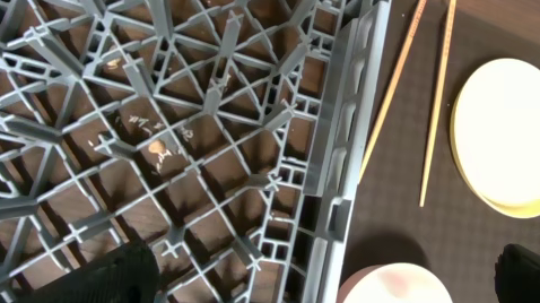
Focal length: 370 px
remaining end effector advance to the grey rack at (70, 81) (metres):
0.20
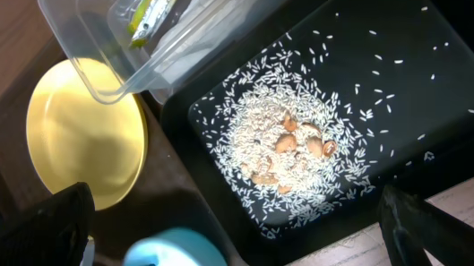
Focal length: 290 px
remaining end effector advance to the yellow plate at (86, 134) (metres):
0.25
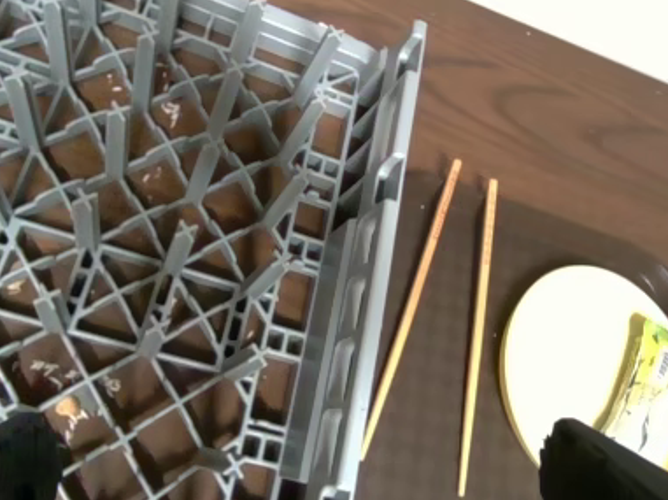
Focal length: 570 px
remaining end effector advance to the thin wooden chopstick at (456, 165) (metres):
0.37
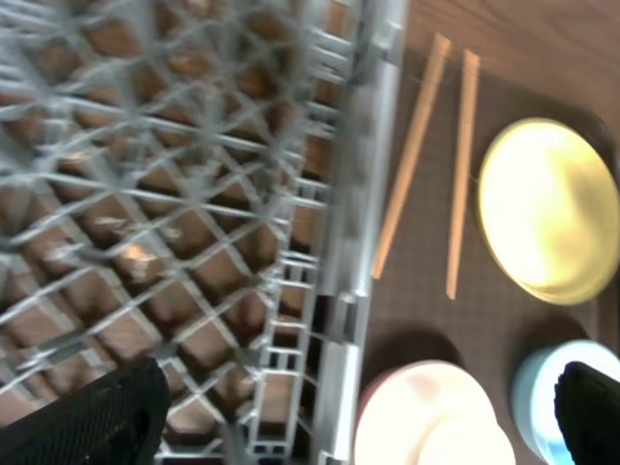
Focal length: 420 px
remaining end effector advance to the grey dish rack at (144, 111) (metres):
0.24
